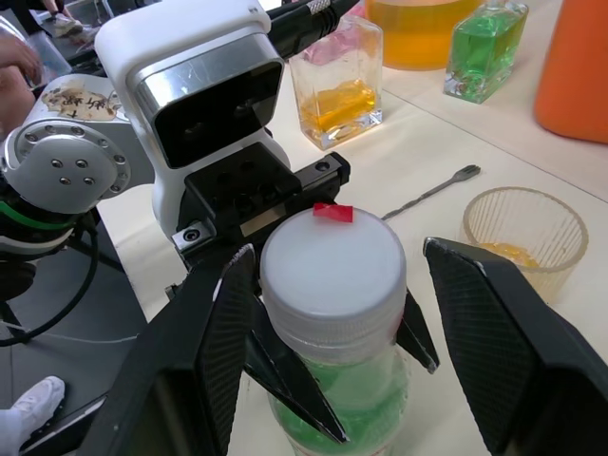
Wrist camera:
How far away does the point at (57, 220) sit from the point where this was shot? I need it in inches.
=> About 9.0 in.
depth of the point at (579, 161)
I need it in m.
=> Close to 0.377 m.
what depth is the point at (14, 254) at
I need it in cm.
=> The camera is 23.5 cm from the point at (14, 254).
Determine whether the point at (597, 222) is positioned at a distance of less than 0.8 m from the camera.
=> yes
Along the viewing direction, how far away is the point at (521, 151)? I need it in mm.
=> I'd say 398 mm.
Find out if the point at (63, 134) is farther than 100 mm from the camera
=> yes
